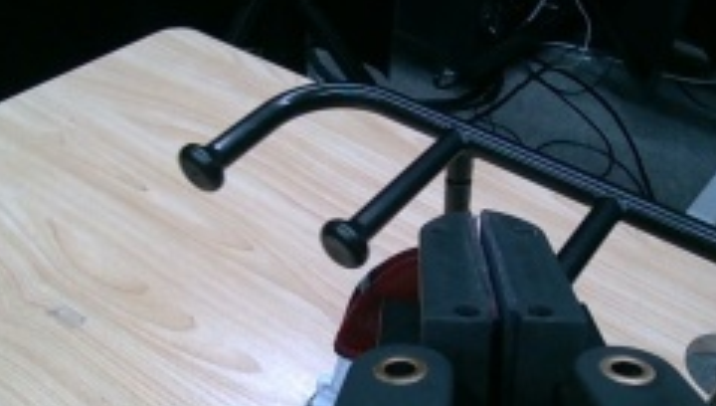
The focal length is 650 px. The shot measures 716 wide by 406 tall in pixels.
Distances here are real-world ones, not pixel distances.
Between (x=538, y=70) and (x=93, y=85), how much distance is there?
1.46 metres

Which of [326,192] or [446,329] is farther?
[326,192]

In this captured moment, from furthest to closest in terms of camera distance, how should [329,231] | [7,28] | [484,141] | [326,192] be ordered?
[7,28]
[326,192]
[484,141]
[329,231]

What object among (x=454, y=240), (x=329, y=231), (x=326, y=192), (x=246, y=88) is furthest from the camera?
(x=246, y=88)

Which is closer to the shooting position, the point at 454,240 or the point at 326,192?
the point at 454,240

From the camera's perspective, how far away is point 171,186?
46.4cm

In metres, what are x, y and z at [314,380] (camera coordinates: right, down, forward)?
(-0.022, 0.093, 0.338)

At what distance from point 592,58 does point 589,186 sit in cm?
185.1

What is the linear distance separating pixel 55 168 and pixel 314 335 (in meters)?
0.25

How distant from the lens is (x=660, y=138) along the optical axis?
1.56 m

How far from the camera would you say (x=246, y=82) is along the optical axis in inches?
22.30

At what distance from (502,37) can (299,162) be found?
4.621ft

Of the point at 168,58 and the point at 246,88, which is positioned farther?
the point at 168,58

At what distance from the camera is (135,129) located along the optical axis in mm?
517

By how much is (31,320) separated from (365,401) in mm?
364

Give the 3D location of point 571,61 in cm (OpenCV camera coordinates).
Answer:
(61.5, -40.8, 184.2)

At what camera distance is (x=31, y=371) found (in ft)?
1.15

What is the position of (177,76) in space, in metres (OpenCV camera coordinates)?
(-0.151, -0.107, 0.577)

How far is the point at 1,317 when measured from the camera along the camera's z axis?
1.249ft

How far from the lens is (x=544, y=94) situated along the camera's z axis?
1.72 meters

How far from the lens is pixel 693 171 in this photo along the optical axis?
4.792 feet

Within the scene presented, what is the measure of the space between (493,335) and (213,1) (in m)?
1.40

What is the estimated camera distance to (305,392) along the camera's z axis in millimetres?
333
